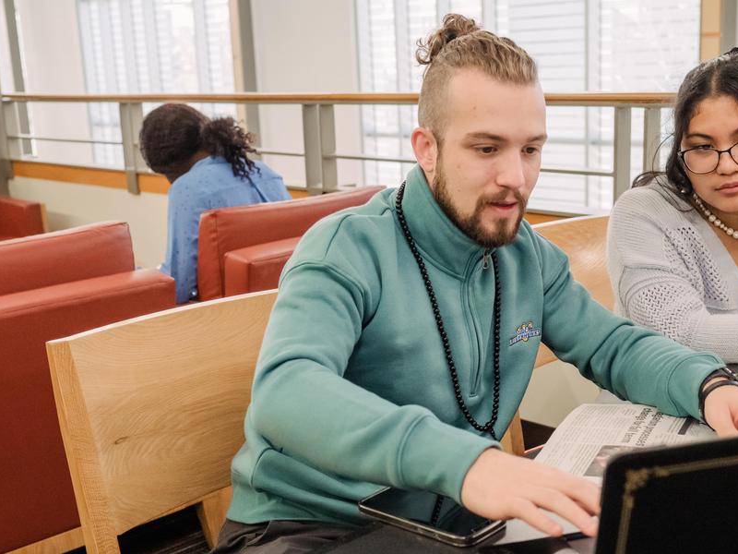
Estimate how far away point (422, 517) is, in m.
0.817
